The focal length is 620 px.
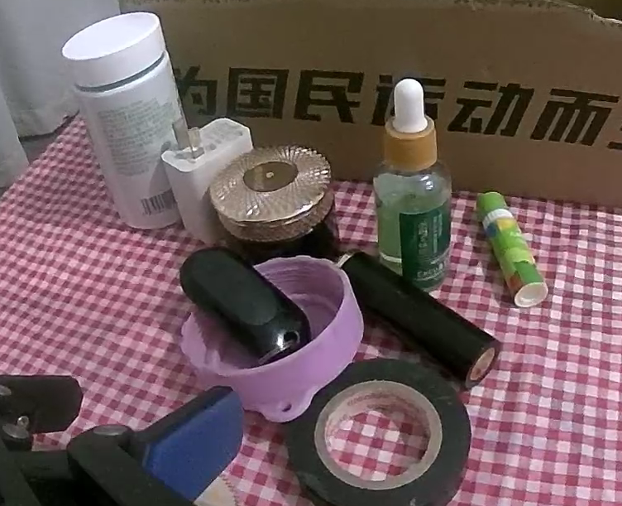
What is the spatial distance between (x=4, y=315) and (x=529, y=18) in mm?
287

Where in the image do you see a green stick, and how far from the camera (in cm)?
[510, 248], 25.2 cm

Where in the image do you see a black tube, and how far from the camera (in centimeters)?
(422, 319), 22.6 centimeters

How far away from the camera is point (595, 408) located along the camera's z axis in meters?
0.20

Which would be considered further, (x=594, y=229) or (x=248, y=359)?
(x=594, y=229)

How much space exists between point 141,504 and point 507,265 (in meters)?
0.21

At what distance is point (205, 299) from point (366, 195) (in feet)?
0.37

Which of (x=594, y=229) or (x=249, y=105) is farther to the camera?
(x=249, y=105)

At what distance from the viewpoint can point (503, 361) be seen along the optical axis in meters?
0.23

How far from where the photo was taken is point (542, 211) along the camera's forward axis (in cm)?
28.4

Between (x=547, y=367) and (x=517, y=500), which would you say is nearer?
(x=517, y=500)

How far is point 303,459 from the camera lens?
0.20 m

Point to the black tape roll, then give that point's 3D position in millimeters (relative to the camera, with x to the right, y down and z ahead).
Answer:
(380, 443), at (23, 68, 211)

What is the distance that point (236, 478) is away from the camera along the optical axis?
0.689 feet

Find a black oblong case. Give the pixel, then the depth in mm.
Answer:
(244, 306), 237 mm

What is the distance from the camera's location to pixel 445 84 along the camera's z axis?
266mm

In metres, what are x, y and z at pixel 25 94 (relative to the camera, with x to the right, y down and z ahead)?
(-0.645, -0.337, 1.218)

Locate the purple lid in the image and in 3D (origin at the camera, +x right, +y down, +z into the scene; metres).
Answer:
(298, 356), at (-0.005, 0.035, 0.205)

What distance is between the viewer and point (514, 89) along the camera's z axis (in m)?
0.26

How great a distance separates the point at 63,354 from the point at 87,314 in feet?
0.09

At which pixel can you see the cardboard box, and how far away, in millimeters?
(471, 74), 258 millimeters

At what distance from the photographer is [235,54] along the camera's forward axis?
0.29m

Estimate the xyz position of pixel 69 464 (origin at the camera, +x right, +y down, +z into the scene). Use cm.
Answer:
(-3.7, 3.0, 8.3)
